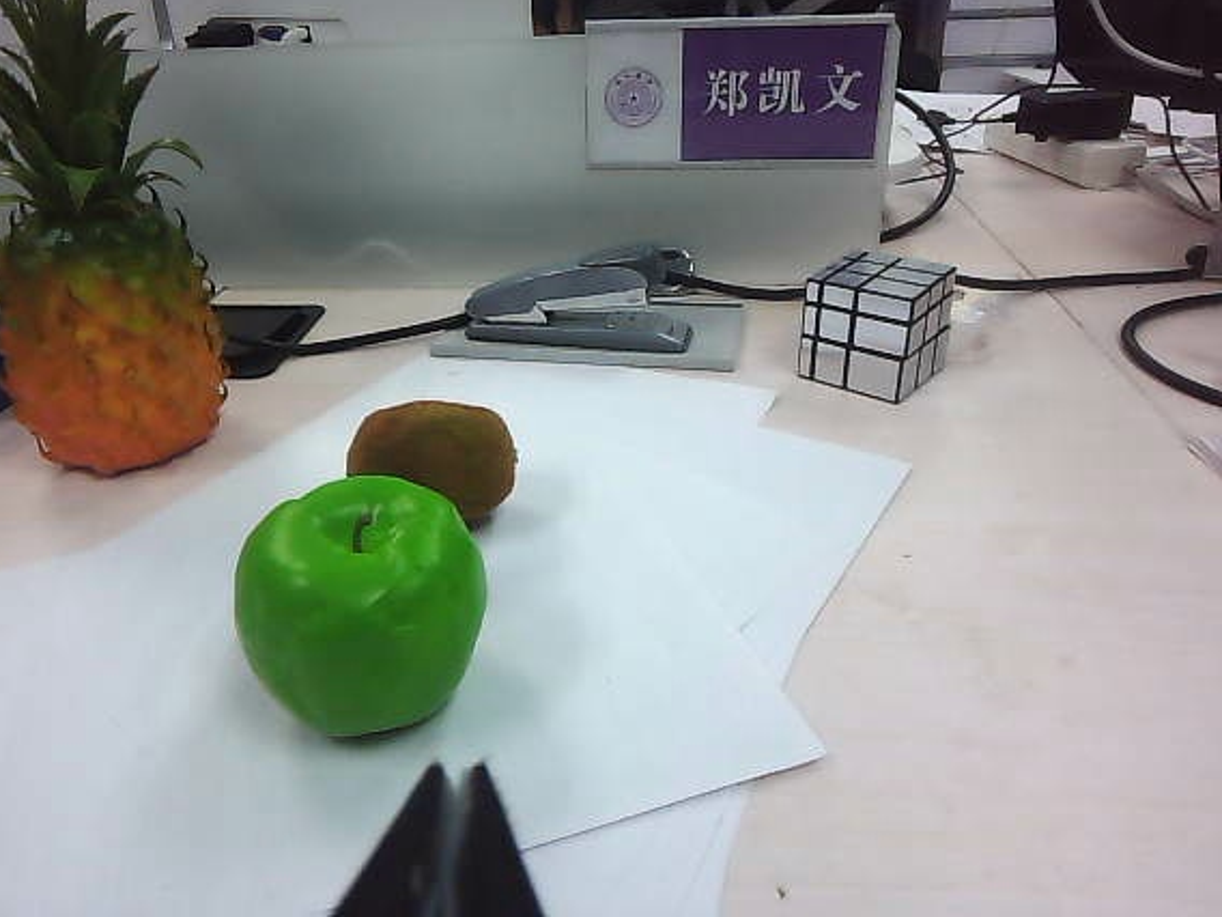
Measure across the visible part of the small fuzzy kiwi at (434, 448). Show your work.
Real span ≈ 6.7 cm
Edge pixels: (364, 418), (512, 482)
Apparent span = √((512 - 364)² + (482 - 418)²) = 161 px
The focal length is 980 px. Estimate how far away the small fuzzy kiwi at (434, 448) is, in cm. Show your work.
Depth = focal length · real span / apparent span = 980 · 6.7 / 161 = 40.8 cm
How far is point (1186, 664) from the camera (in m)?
0.329
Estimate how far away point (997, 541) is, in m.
0.395
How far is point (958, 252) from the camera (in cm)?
69.9
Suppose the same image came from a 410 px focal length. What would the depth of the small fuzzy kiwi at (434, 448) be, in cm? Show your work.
Depth = focal length · real span / apparent span = 410 · 6.7 / 161 = 17.1 cm
